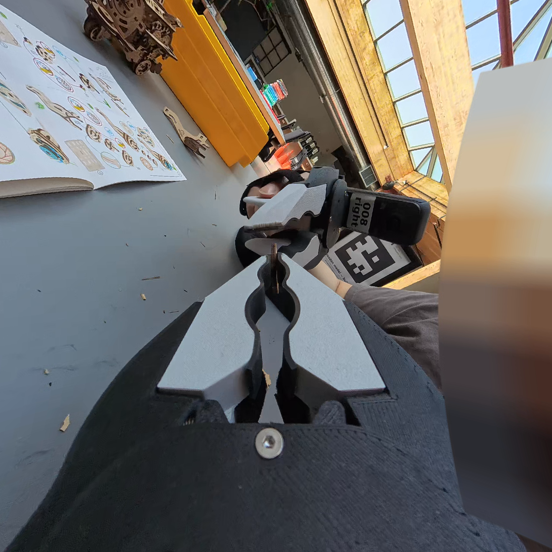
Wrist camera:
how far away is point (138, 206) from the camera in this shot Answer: 8.3 in, roughly.
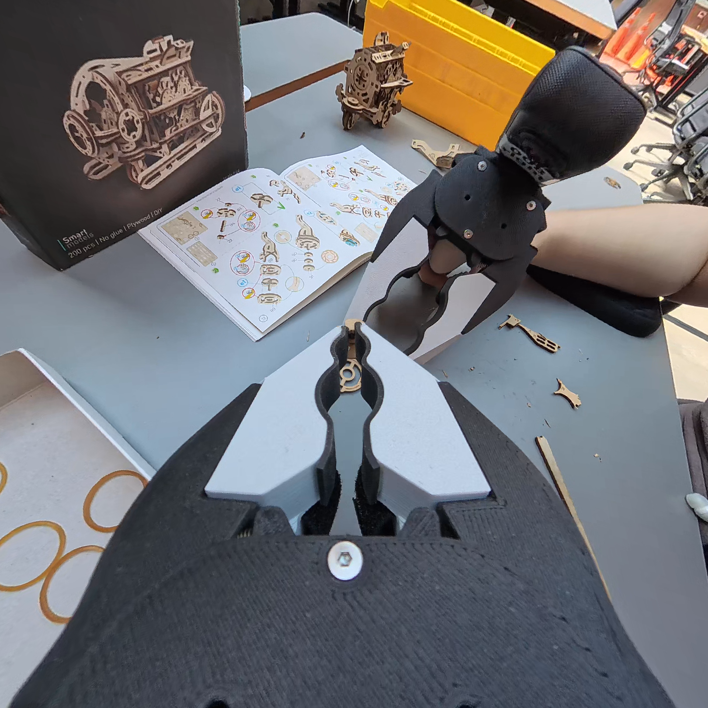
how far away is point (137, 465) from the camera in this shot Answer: 5.4 in, roughly.
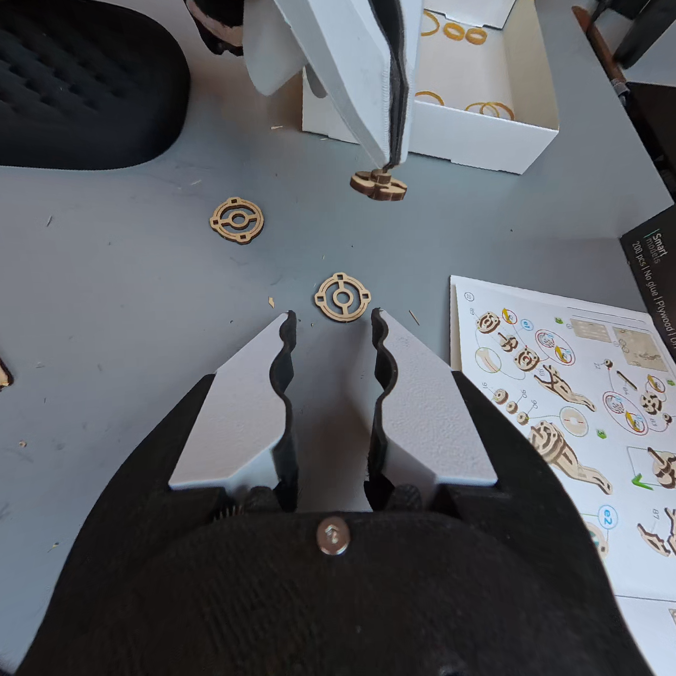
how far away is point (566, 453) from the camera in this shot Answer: 5.4 in, roughly.
